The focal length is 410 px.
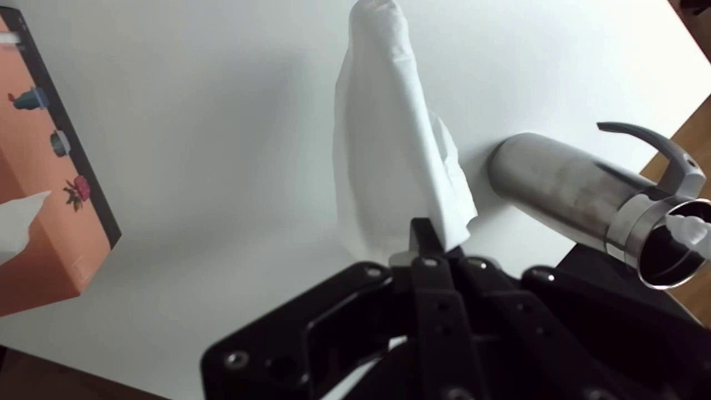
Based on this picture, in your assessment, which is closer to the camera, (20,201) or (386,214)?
(386,214)

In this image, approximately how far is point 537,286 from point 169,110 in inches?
16.46

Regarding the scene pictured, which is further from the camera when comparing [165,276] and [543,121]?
[543,121]

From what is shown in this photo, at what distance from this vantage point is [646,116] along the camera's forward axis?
57.3 centimetres

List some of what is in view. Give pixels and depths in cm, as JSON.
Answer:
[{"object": "metal flask", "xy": [561, 183], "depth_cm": 42.5}, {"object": "curved grey handle", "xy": [661, 145], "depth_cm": 36.3}, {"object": "white tissue", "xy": [383, 145], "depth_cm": 17.9}]

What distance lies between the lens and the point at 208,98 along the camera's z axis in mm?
434

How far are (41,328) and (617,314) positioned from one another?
0.598 meters

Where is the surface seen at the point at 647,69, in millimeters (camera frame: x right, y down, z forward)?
(387, -178, 544)

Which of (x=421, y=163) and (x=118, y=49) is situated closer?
(x=421, y=163)

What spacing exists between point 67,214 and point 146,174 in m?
0.099

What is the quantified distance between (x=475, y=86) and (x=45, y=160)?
450 millimetres

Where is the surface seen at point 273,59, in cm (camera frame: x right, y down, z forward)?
(-8.9, -15.2, 43.3)

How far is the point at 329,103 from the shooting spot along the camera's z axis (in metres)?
0.463

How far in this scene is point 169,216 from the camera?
1.552ft

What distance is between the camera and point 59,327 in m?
0.491

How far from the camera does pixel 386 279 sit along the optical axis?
4.71 inches

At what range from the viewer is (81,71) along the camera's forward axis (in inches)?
15.74

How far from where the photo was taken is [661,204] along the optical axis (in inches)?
13.31
